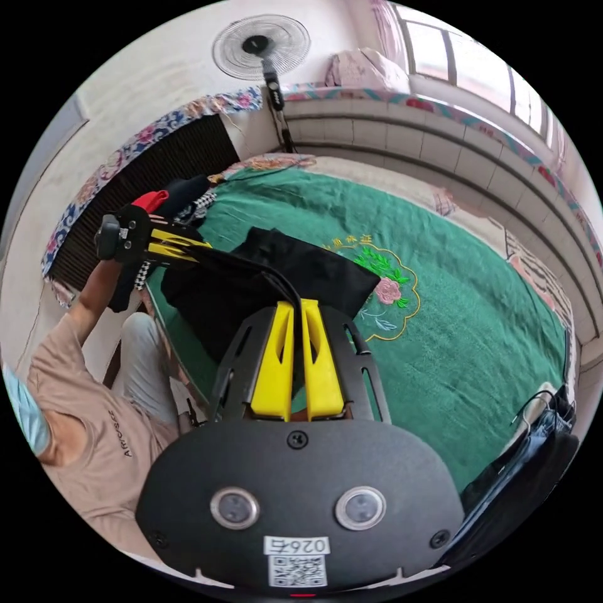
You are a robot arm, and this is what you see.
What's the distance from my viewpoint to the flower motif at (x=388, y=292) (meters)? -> I'd estimate 0.488 m.
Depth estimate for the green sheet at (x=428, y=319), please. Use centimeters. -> It's about 42.3 cm away.
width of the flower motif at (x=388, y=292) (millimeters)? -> About 75 mm.
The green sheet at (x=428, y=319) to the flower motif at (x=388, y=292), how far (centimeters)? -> Roughly 14.1 cm in a straight line.
